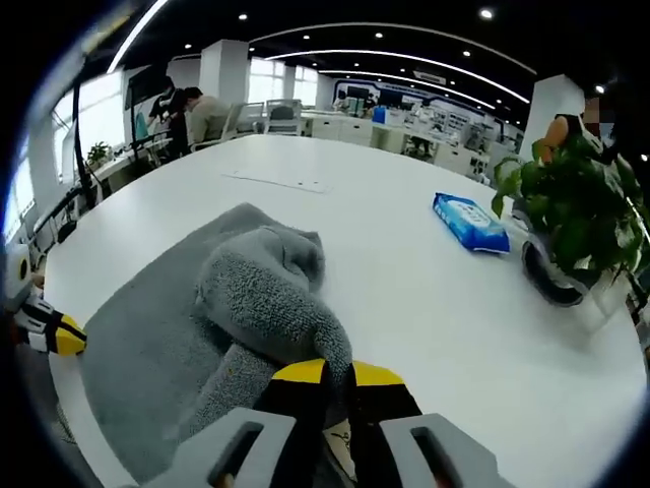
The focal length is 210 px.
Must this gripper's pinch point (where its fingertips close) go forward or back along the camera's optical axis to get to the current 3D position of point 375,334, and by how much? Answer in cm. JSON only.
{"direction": "forward", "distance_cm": 5.4}

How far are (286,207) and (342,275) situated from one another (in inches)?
6.87

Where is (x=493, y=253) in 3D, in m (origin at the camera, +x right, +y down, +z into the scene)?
(0.285, -0.010, 0.307)

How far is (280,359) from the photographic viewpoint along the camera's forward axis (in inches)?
4.75

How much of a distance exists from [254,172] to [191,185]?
16.7 centimetres

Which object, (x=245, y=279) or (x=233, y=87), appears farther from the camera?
(x=233, y=87)

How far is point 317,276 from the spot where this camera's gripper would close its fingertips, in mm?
102

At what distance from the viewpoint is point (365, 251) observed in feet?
0.898

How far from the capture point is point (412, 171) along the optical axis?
612mm

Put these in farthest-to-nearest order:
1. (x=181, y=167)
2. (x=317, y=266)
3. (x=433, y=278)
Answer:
(x=181, y=167) > (x=433, y=278) > (x=317, y=266)

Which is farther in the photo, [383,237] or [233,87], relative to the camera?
[233,87]

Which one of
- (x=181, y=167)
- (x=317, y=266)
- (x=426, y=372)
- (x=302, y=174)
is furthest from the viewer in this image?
(x=181, y=167)

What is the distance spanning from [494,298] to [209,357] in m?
0.327

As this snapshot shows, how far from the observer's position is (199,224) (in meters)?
0.293

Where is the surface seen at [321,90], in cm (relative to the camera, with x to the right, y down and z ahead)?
(-37.5, -505.4, 497.6)

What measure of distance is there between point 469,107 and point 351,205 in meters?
6.337

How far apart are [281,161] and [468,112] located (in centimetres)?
611.1

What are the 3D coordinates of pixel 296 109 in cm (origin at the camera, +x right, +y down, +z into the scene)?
(-45.3, -179.5, 208.1)

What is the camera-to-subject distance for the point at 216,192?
0.386m

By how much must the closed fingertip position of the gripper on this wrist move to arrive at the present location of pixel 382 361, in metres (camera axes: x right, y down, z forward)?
(0.029, 0.030, 0.034)

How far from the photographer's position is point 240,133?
2073mm

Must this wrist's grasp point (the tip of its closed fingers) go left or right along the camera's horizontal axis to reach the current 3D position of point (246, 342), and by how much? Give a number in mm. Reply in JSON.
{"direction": "left", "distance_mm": 67}

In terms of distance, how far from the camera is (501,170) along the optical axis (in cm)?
31.6

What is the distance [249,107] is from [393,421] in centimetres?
315.8

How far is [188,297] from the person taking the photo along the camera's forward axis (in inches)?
7.02

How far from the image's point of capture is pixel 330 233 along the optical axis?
0.298 meters

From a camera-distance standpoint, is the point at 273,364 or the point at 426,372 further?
the point at 426,372
